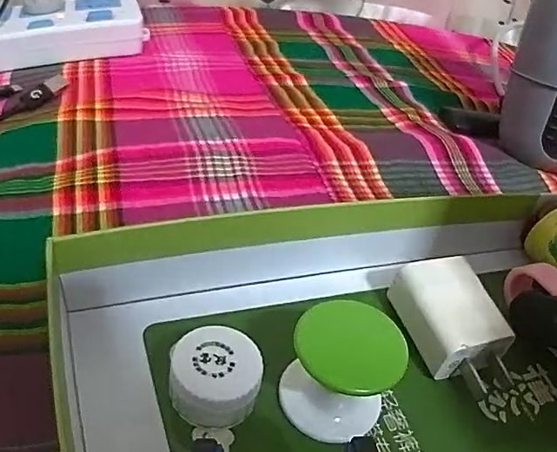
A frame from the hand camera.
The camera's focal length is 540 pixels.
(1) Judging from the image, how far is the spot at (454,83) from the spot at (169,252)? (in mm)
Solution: 313 mm or so.
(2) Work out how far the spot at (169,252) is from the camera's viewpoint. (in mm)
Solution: Depth: 172 mm.
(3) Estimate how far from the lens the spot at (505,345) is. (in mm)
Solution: The spot at (505,345) sits about 176 mm away.
